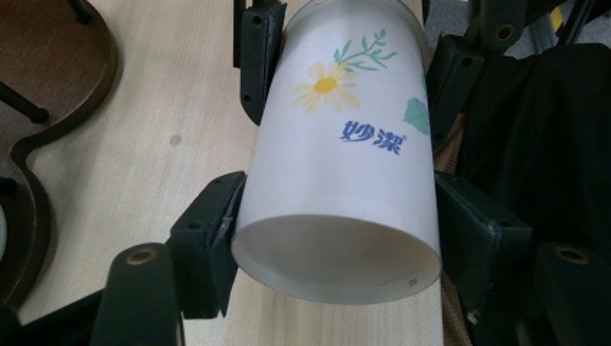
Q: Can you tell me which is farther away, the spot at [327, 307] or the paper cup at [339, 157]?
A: the spot at [327, 307]
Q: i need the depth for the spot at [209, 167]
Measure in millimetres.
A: roughly 170 millimetres
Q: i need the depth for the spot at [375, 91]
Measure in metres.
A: roughly 0.072 metres
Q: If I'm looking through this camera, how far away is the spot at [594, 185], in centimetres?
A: roughly 20.4 centimetres
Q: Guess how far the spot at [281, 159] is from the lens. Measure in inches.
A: roughly 2.6 inches
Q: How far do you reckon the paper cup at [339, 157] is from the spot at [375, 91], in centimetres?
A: roughly 2.1 centimetres
